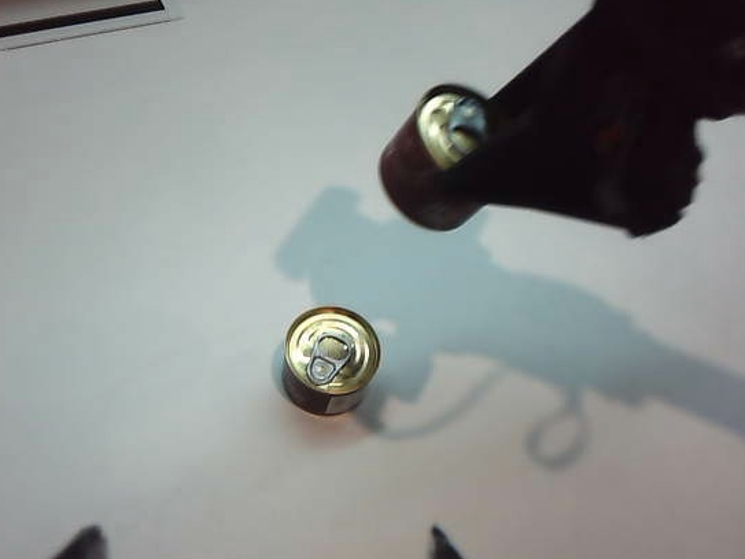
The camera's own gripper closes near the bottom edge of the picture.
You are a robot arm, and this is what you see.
tool tip to the standing can at <329, 361> (cm): 23.7
the carried can at <432, 155> side relative to gripper (left/right): right
TCP to the carried can at <432, 155> along tool axis (cm): 18.9
